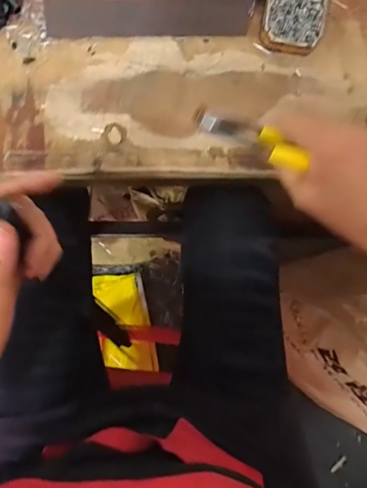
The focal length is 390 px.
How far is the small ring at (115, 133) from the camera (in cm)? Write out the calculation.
Edge pixels: (102, 134), (127, 134)
True size ≈ 2.6 cm
Apparent size = 127 - 102 = 25 px
Depth = focal length · true size / apparent size = 390 · 2.6 / 25 = 40.6 cm
